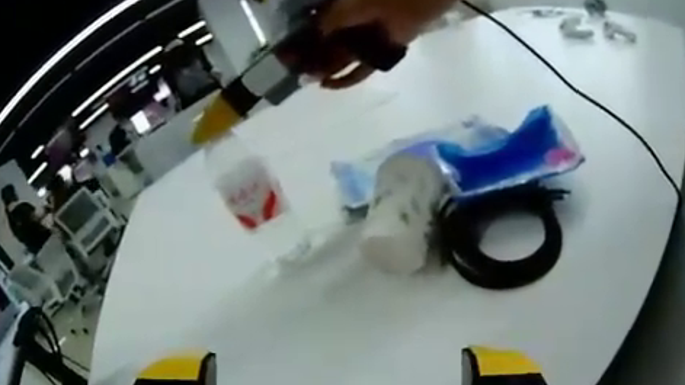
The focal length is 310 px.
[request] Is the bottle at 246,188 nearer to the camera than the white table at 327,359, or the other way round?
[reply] the white table
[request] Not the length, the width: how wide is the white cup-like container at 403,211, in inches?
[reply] 2.1 in
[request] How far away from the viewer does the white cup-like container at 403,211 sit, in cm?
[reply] 23.0 cm
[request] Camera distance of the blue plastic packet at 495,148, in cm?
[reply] 25.3 cm
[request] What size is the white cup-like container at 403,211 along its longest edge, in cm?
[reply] 9.9 cm
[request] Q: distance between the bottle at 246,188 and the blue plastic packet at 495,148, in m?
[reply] 0.230 m
